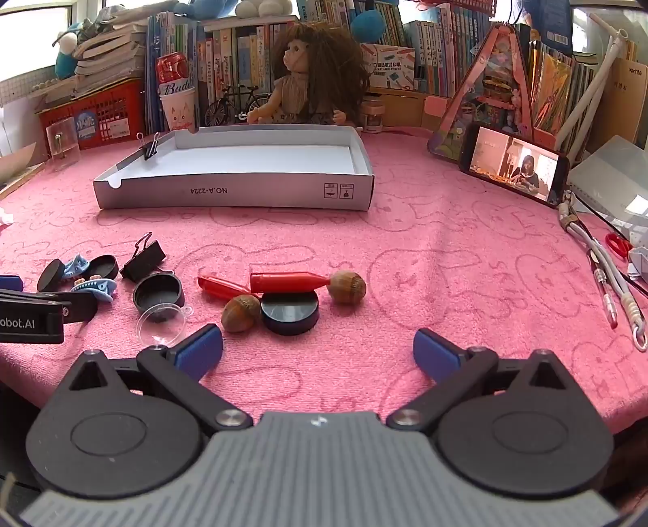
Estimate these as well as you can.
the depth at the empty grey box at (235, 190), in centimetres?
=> 26.6 centimetres
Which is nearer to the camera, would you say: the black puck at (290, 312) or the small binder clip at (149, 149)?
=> the black puck
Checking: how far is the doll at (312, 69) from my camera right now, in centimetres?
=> 44.7 centimetres
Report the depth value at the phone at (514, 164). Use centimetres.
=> 35.1 centimetres
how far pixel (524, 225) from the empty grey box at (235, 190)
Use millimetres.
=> 304 millimetres
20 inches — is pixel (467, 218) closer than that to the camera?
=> yes
